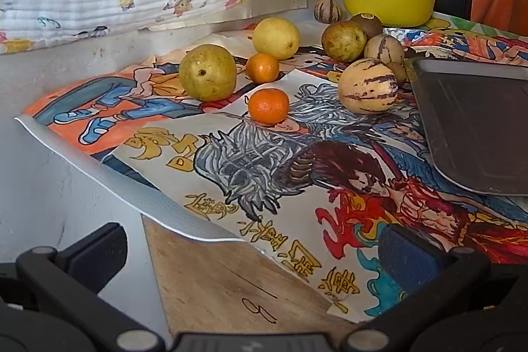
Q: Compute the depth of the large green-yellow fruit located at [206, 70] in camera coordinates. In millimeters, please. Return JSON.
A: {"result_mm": 335}
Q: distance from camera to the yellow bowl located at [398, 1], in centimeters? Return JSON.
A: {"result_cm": 61.2}
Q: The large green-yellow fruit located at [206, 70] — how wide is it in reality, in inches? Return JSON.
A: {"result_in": 2.0}
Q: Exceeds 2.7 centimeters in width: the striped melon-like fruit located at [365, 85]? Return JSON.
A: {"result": true}
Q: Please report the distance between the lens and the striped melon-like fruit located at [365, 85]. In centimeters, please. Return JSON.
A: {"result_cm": 31.8}
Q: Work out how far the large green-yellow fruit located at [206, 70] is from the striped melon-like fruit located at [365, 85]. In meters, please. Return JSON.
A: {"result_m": 0.136}
